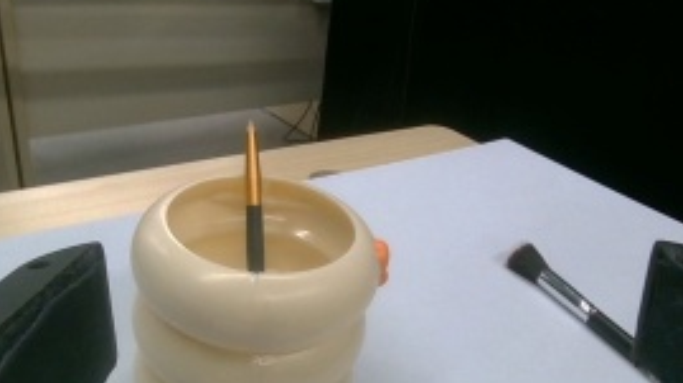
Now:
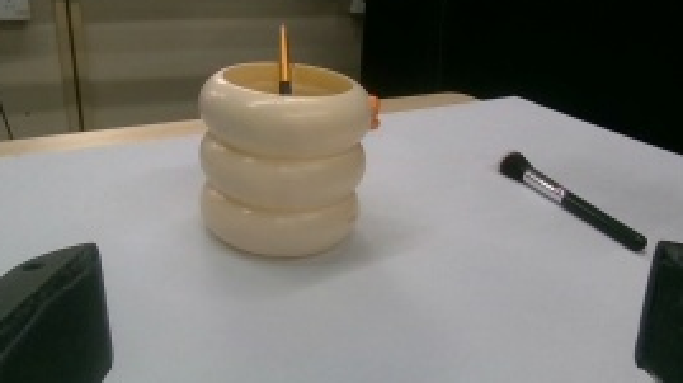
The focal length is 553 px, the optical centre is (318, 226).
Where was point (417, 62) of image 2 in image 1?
[384, 62]
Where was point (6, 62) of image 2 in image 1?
out of view
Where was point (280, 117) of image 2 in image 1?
[251, 301]
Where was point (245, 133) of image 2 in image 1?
[199, 320]
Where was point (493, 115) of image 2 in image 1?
[489, 169]
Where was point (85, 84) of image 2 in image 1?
[15, 75]
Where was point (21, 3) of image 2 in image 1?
out of view
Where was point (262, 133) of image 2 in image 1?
[226, 323]
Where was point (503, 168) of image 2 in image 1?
[513, 264]
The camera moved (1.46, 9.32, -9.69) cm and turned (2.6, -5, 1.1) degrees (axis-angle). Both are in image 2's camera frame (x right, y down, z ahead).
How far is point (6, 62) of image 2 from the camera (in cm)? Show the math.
Match in image 1: out of view, so can't triangulate
Estimated depth ≈ 132.5 cm
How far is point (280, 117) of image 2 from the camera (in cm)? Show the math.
Match in image 1: (251, 301)
Lens distortion: small
Without the rotation = (251, 301) rotated by (-2.6, 5, -1.1) degrees = (301, 327)
Disparity in y = 327 − 117 = 210 px
Pixels from centre = 327 − 226 = 101 px
Depth = (focal length × move down − pixels from centre × move ahead) / disparity = (553 × 9.32 − 101 × (-9.69)) / 210 = (5153.96 − (-978.69)) / 210 = 6132.65 / 210 = 29.2 cm
